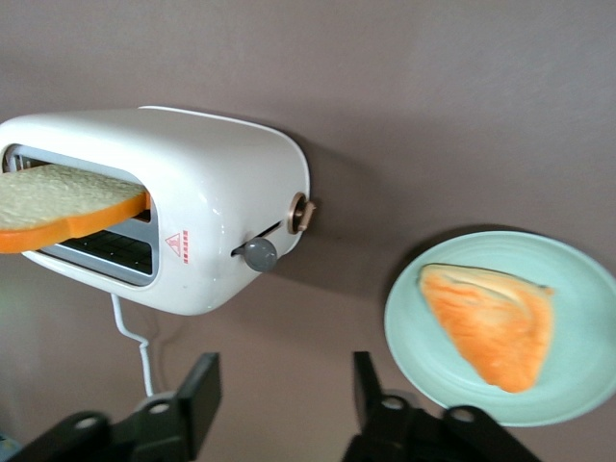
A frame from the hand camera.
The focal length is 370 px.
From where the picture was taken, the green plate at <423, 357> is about 38 cm away.
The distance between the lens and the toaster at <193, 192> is 23 cm.
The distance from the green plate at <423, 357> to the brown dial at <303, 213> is 19 cm.
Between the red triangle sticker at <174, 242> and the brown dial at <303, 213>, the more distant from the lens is the brown dial.
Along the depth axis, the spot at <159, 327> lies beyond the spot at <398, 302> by 16 cm.
